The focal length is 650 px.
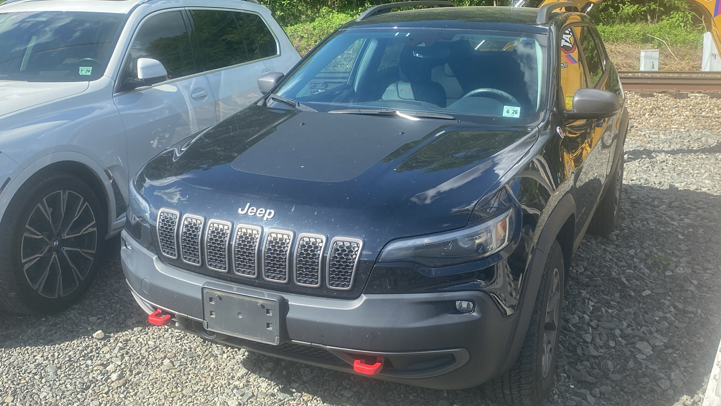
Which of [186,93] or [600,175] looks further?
[186,93]

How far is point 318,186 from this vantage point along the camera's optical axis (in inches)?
104

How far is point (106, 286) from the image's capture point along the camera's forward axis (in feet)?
14.1

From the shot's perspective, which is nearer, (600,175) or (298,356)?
(298,356)

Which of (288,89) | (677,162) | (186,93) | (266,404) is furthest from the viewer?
(677,162)

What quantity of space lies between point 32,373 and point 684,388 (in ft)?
10.8

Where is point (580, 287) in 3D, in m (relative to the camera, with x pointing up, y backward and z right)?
(-0.56, -4.32, 1.45)

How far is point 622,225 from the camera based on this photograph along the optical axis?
18.0 feet

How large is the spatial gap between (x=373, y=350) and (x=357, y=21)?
8.68 feet

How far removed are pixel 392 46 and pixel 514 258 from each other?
1.92 m

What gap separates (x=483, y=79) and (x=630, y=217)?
280cm

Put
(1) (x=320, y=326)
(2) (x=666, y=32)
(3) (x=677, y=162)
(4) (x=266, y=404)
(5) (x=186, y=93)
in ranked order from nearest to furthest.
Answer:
(1) (x=320, y=326)
(4) (x=266, y=404)
(5) (x=186, y=93)
(3) (x=677, y=162)
(2) (x=666, y=32)

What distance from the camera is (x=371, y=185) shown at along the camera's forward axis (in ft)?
8.69

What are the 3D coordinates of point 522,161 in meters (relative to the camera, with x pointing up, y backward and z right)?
(0.18, -2.80, 0.70)

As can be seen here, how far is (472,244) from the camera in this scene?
2.42 metres

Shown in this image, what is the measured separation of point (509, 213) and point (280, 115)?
160 cm

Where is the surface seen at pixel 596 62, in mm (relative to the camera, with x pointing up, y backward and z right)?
(1016, -4724, 1711)

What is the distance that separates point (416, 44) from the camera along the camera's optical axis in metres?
3.88

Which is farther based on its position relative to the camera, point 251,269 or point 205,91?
point 205,91

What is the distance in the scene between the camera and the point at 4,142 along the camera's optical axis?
3.52m

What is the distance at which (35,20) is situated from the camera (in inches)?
190

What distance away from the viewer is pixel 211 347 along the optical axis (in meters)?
3.63

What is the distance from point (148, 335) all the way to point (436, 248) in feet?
6.89
